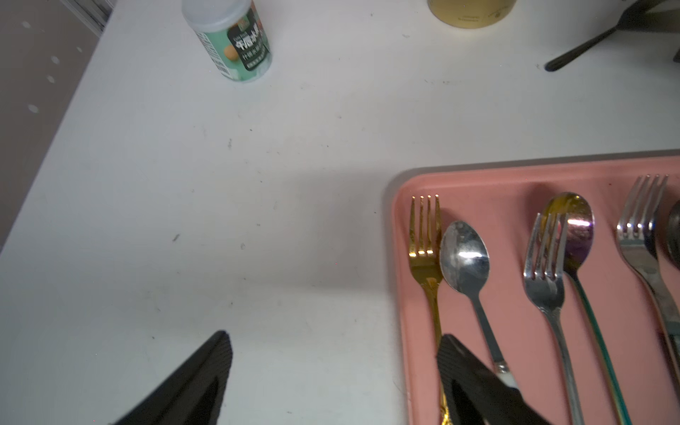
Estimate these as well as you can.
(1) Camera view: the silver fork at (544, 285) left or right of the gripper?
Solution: That's right.
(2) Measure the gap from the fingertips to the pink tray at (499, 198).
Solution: It's 18.8 centimetres.
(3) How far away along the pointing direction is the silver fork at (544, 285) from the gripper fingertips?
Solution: It's 7.4 centimetres.
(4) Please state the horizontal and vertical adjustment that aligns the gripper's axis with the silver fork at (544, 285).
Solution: It's 15.8 centimetres right and 4.3 centimetres down in the gripper's frame.
